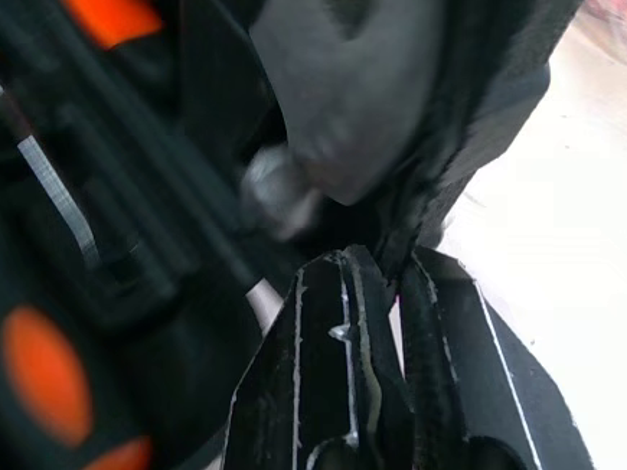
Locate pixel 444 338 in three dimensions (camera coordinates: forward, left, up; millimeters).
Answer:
(69, -16, -12)

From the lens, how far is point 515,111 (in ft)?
0.238

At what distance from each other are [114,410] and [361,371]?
0.282ft

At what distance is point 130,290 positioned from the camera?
14.4cm

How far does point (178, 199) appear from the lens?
0.148 meters

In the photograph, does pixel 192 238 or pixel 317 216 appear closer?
pixel 317 216

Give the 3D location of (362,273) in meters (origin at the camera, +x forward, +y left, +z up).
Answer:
(0.077, -0.007, -0.005)

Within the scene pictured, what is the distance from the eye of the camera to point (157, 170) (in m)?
0.151

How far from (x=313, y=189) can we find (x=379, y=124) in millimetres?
28

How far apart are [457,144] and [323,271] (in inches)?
0.97

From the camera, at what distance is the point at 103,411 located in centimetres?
12.9

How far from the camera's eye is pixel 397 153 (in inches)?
3.04

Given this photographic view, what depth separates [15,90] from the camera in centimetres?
15.7

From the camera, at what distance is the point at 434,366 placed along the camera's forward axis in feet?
0.220

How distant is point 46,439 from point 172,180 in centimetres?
6.7

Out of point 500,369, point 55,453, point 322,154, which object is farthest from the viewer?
point 55,453

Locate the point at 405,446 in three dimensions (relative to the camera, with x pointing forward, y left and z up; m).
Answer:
(0.063, -0.010, -0.023)

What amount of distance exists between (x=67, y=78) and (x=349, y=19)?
11.9cm

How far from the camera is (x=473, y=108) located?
0.068m

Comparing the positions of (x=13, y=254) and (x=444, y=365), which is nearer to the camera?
(x=444, y=365)

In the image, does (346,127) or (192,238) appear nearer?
(346,127)

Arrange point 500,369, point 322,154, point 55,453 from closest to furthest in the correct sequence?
point 500,369 → point 322,154 → point 55,453
